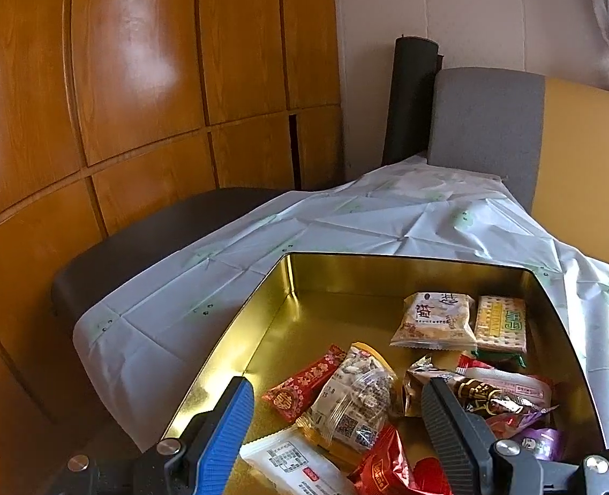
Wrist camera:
### What depth does the camera see the surface at 308,393 at in mm? Digits only.
231

### What depth does the camera see the surface at 503,91 at in mm? Digits only.
833

### What depth does the camera see the surface at 361,363 at in mm? Digits only.
234

### What depth does the camera see the surface at 376,207 at in mm? Digits only.
598

### What depth does the camera see the surface at 518,155 at in mm? Digits only.
837

### What depth does the camera see the surface at 583,188 at in mm? Digits only.
716

### Kindly provide the distance between the surface at 308,393 and the surface at 518,155. Measure in mm. Digits only.
978

